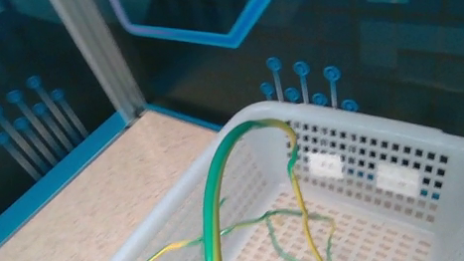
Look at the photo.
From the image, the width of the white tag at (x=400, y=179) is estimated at 3.8 cm.
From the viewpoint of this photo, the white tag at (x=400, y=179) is 37.5 cm away.
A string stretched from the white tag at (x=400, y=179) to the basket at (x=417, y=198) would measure 2.4 cm.
